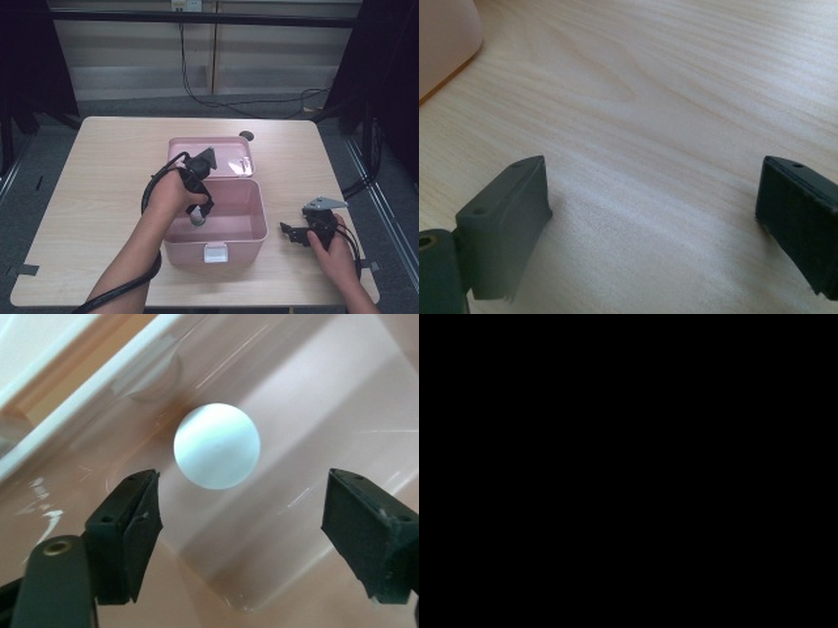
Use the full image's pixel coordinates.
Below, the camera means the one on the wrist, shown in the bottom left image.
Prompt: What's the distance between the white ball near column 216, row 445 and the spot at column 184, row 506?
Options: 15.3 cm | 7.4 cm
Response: 7.4 cm

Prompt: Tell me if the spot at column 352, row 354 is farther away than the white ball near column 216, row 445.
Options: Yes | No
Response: Yes

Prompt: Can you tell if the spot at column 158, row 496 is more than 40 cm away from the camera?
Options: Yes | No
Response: No

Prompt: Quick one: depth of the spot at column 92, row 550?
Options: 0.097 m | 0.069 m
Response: 0.069 m

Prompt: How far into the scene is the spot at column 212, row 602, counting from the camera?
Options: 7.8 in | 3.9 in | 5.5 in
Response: 7.8 in

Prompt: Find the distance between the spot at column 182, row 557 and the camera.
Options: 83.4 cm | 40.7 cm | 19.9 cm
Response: 19.9 cm

